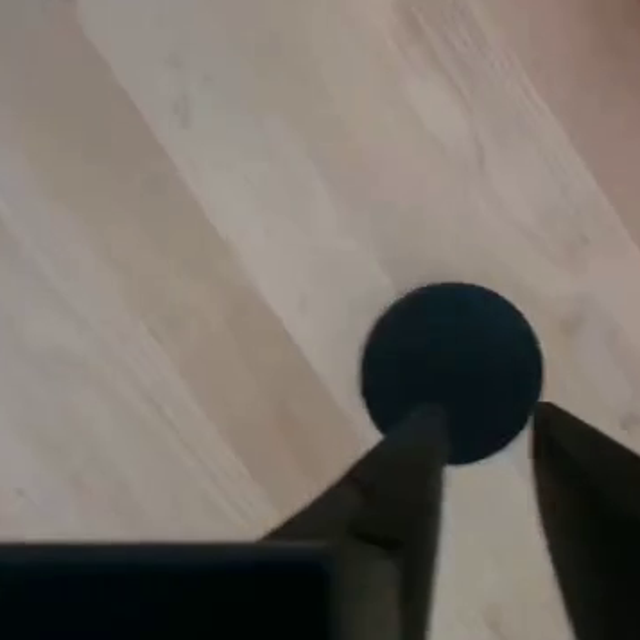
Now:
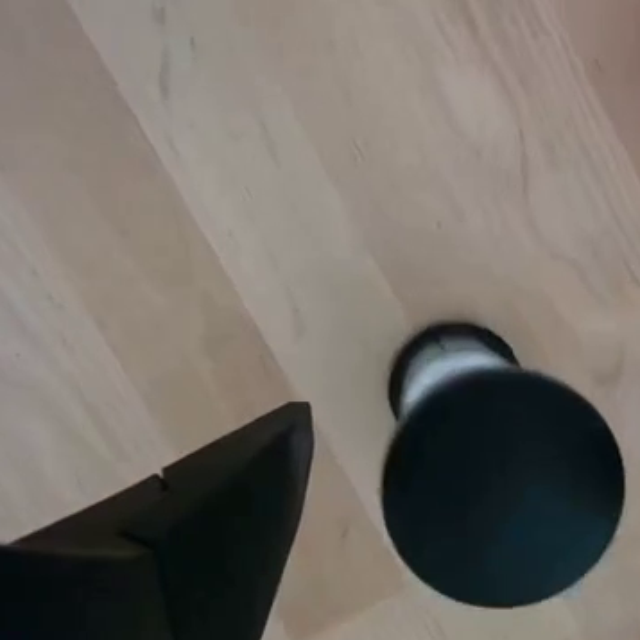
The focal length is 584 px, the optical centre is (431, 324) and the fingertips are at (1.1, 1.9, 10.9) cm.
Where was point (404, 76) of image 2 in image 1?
[375, 91]
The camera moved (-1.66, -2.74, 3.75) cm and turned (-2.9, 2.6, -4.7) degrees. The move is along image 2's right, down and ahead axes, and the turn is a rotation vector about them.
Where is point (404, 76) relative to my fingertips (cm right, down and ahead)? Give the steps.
In image 1: (375, 91)
Lens distortion: small
Without the rotation = (375, 91) rotated by (2.9, -2.6, 4.7) degrees = (368, 50)
Disparity in x = 368 - 404 = -36 px
Pixels from centre = 368 - 431 = -63 px
Depth = (focal length * move right - pixels from centre * move ahead) / disparity = (584 * (-1.66) - (-63) * 3.75) / (-36) = (-969.44 - (-236.25)) / (-36) = -733.19 / (-36) = 20.4 cm
Right of the camera = (x - centre x) * depth / focal length = (404 - 431) * 20.4 / 584 = -0.9 cm
Down from the camera = (y - centre y) * depth / focal length = (76 - 324) * 20.4 / 584 = -8.7 cm
From the fingertips = (right, down, depth) - fingertips = (-0.9, -8.7, 20.4) - (1.1, 1.9, 10.9) = (-2.0, -10.6, 9.5) cm
Would the fingertips close on that exact spot? no
